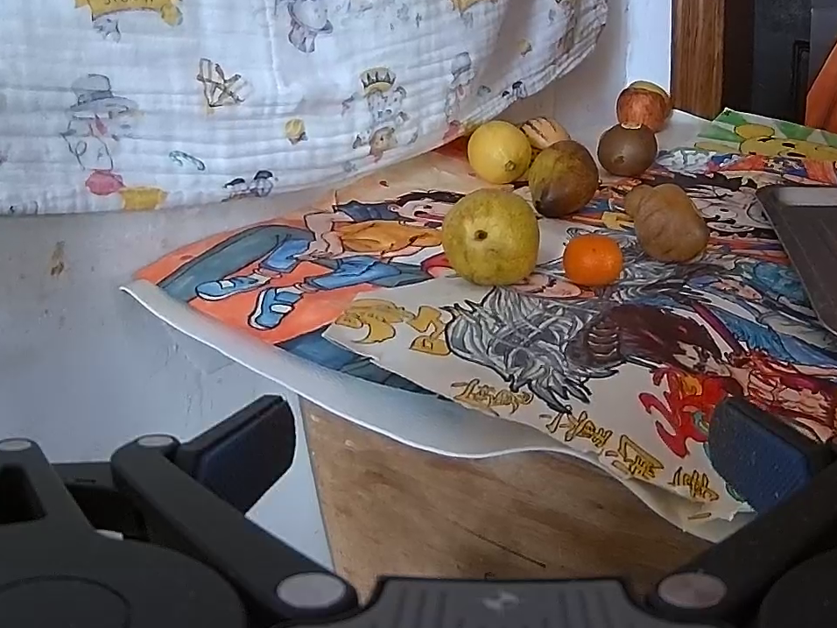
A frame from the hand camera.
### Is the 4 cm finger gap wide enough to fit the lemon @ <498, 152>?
No.

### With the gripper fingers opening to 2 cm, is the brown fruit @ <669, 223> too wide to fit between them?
Yes.

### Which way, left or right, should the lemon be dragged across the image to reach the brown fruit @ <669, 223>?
Right.

